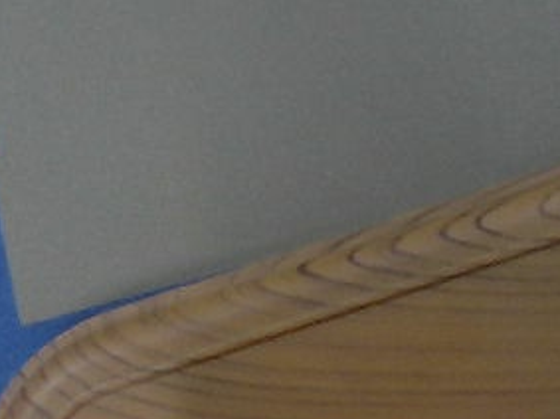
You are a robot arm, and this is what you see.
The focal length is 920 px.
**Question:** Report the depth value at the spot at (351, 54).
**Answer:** 7.5 inches

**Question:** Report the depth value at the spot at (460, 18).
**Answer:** 7.5 inches

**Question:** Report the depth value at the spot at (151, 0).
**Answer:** 7.8 inches

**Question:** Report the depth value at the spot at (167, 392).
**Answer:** 6.8 inches

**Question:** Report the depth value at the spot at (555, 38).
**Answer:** 7.4 inches

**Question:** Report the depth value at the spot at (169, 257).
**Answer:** 7.4 inches

